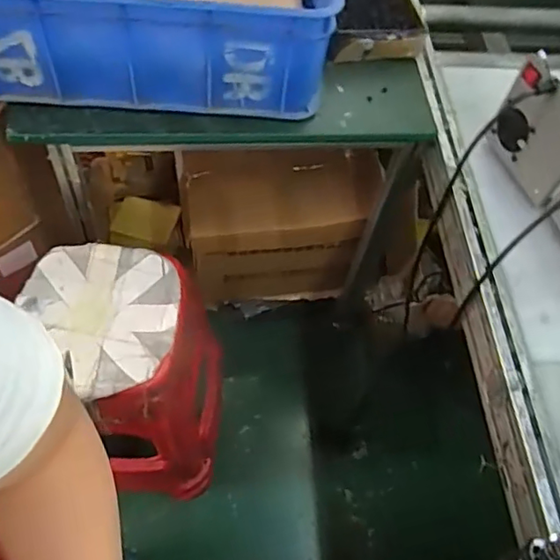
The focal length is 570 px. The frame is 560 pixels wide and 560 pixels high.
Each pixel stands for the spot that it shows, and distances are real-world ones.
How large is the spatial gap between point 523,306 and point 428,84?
1.506 feet

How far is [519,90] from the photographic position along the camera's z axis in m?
0.833

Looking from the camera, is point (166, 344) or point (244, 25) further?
point (166, 344)

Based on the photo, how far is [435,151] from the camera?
3.189ft

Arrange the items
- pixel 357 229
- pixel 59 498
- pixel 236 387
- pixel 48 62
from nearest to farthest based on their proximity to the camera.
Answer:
1. pixel 59 498
2. pixel 48 62
3. pixel 357 229
4. pixel 236 387

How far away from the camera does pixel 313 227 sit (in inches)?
50.65

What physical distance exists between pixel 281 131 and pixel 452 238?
32.1 centimetres

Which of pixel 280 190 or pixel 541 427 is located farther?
pixel 280 190

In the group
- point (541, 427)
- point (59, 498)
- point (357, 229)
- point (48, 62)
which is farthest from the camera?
point (357, 229)

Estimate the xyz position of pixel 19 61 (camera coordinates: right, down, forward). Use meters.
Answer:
(-0.394, -0.331, 0.841)

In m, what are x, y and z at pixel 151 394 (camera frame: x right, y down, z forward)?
(-0.211, 0.186, 0.935)

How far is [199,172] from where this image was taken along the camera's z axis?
1304 millimetres

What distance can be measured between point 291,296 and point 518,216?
701 millimetres

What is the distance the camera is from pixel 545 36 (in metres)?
1.269

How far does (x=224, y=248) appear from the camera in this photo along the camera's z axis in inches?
50.92

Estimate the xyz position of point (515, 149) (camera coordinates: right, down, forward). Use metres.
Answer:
(0.364, -0.204, 0.906)

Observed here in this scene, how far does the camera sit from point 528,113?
0.846 m

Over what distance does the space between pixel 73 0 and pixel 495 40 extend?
92.3cm

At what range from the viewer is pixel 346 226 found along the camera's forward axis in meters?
1.289

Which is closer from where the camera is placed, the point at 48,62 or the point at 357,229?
the point at 48,62

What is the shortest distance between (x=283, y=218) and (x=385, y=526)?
76.4 cm

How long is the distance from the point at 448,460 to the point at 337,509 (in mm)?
299

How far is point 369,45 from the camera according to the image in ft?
3.311
